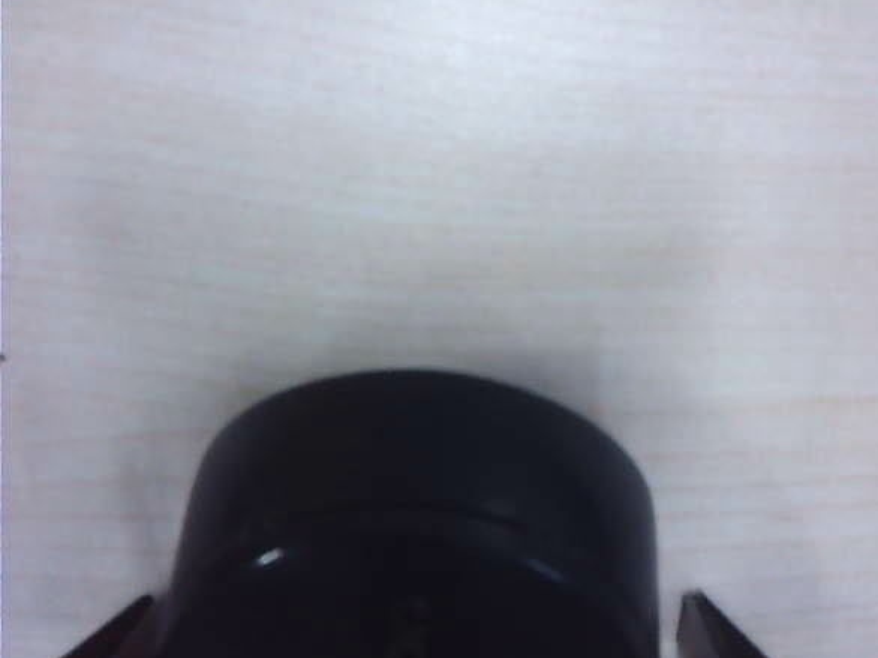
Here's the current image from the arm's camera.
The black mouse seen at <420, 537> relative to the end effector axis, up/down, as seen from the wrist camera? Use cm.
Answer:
up by 2.8
